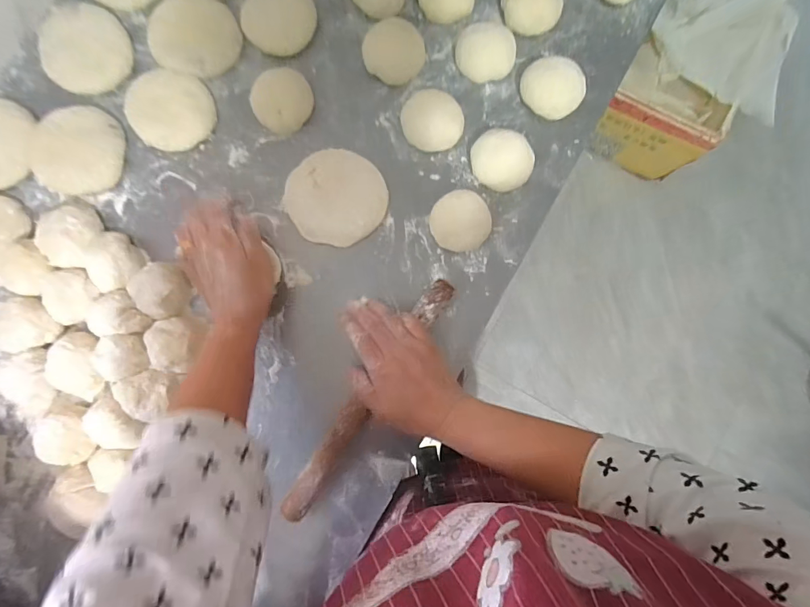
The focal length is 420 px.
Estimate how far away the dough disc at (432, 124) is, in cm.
46.4
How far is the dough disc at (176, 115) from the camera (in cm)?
45.2
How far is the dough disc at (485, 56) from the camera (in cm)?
47.4
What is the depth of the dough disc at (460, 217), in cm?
46.5
